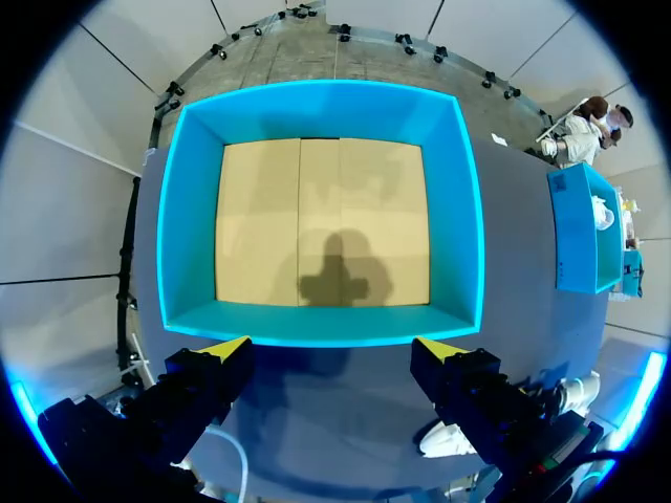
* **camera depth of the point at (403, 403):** 343 mm
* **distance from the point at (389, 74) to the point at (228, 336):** 1727 mm
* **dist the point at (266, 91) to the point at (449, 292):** 362 mm
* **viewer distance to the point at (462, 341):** 345 mm
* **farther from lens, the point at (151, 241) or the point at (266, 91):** the point at (151, 241)
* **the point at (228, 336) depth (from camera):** 202 mm
